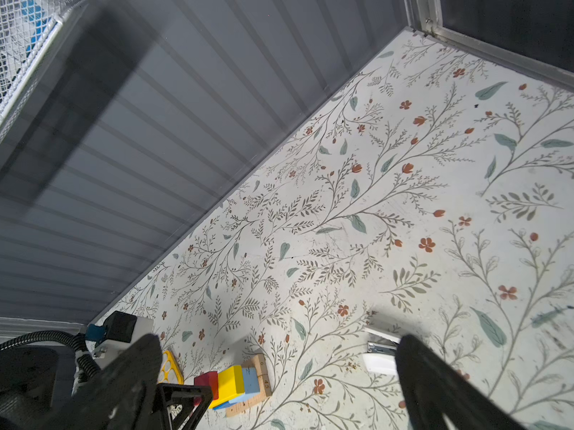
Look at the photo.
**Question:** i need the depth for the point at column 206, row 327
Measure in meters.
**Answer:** 0.448 meters

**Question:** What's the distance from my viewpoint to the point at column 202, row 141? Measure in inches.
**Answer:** 19.2 inches

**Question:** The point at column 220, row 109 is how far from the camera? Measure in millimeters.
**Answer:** 456 millimeters

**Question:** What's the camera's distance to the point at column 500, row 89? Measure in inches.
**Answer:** 12.2 inches

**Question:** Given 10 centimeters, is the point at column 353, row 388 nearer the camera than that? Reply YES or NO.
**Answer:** NO

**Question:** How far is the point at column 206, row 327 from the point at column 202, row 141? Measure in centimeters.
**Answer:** 34.1 centimeters

